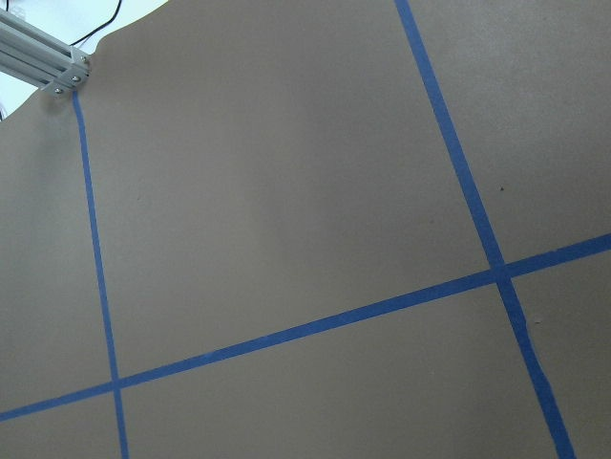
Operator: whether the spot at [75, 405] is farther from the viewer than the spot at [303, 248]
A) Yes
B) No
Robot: A
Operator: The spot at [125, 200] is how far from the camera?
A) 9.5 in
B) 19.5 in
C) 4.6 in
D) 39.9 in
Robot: B
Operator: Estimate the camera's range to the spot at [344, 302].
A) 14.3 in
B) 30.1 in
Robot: A
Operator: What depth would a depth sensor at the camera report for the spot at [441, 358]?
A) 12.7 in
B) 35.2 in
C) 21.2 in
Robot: A
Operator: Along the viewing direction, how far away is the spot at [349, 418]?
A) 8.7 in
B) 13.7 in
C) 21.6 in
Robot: B
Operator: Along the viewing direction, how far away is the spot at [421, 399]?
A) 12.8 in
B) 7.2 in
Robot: A
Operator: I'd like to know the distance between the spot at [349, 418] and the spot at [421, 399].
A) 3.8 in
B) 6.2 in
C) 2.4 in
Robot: C
